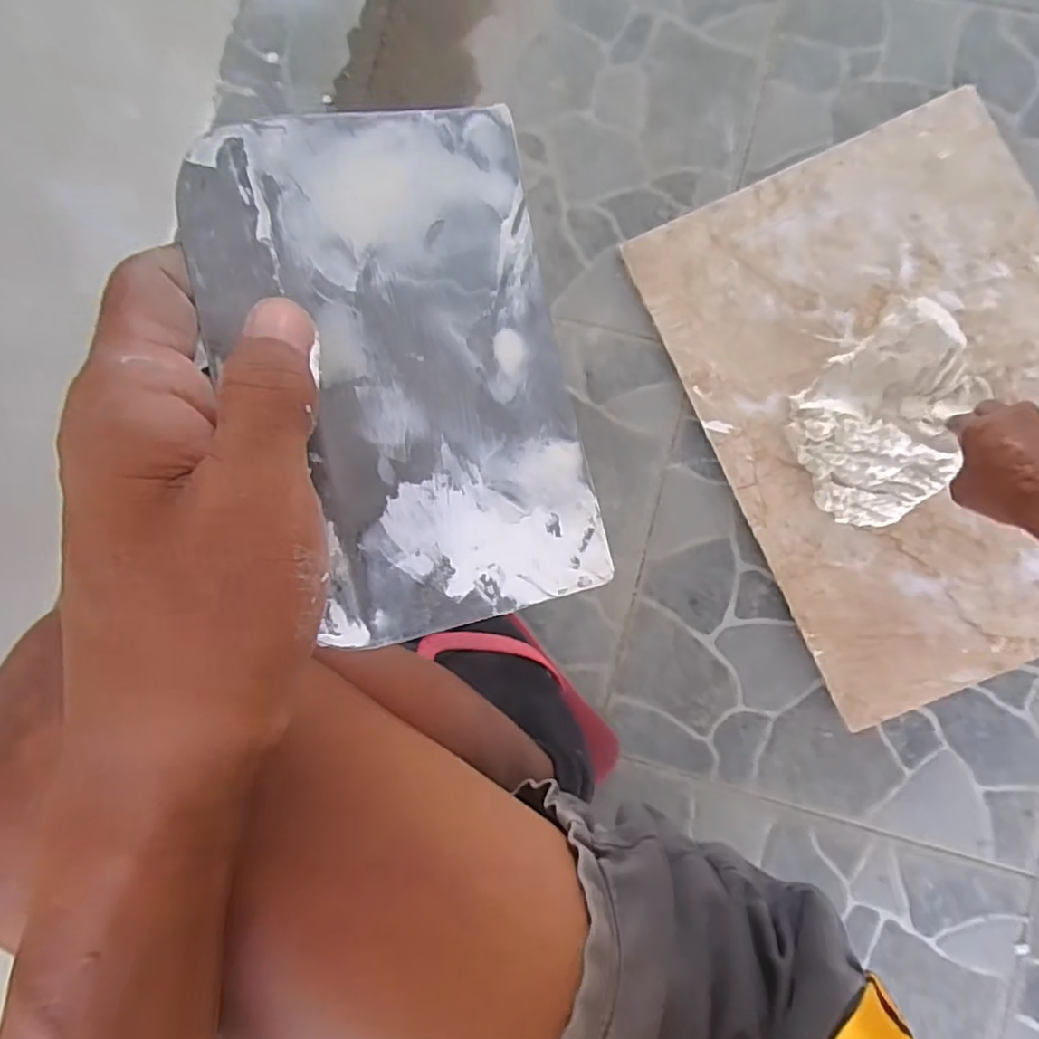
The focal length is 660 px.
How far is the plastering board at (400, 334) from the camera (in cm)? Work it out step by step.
Edges: (328, 111), (448, 628)
Physical size ≈ 14.8 cm
Size in pixels = √((448 - 328)² + (628 - 111)²) = 531 px
Depth = focal length · physical size / size in pixels = 660 · 14.8 / 531 = 18.4 cm
